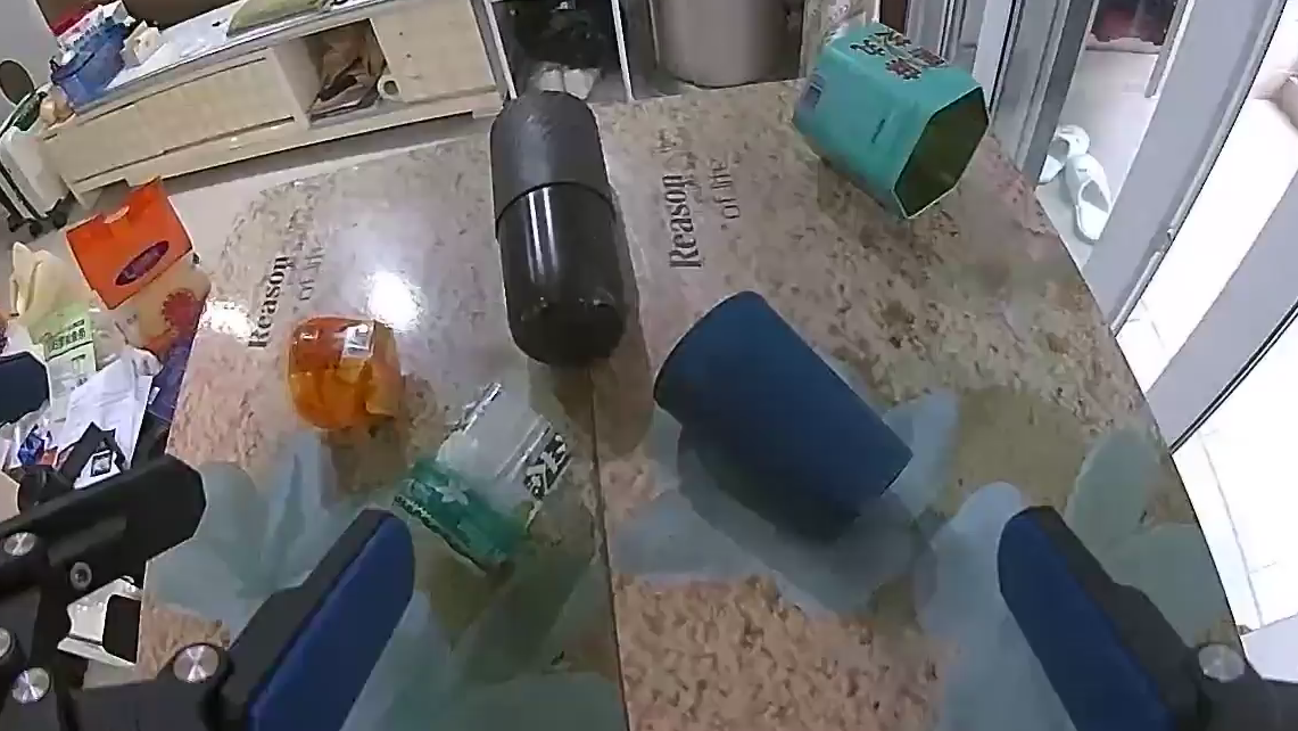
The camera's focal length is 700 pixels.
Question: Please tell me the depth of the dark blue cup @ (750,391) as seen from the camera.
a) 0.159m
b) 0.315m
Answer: b

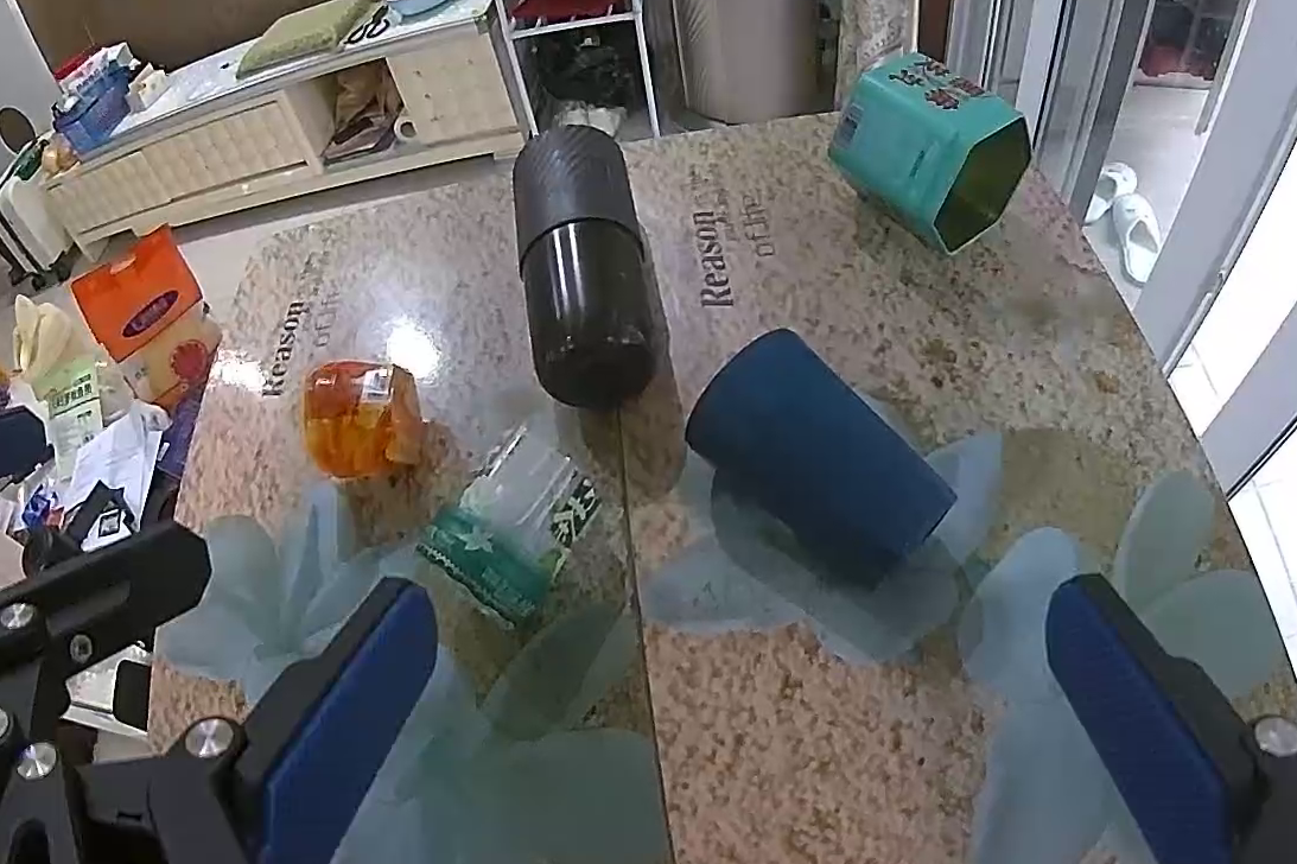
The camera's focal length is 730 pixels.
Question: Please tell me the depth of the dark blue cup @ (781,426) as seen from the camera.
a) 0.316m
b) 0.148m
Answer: a

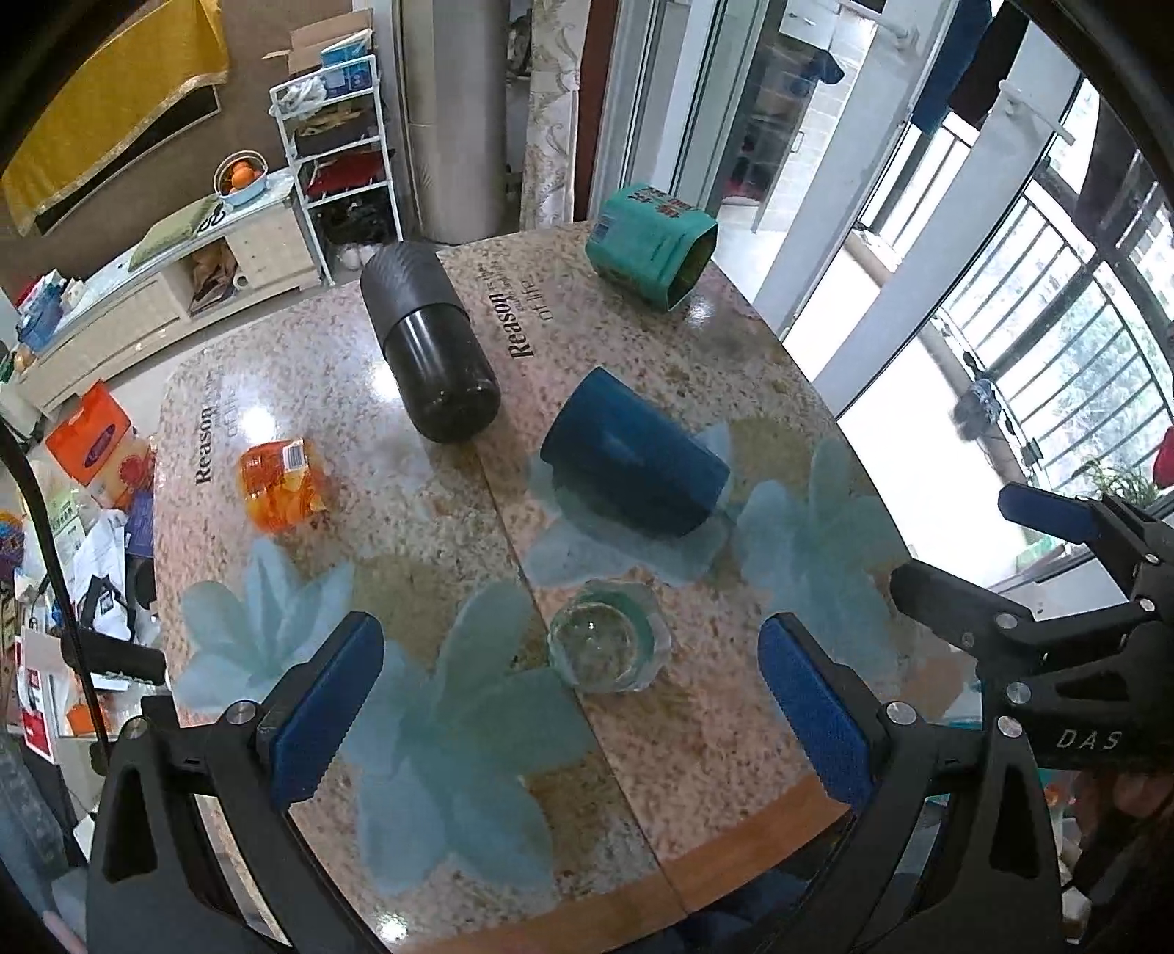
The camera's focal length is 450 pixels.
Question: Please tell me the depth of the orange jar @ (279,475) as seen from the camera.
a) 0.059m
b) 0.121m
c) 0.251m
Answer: c

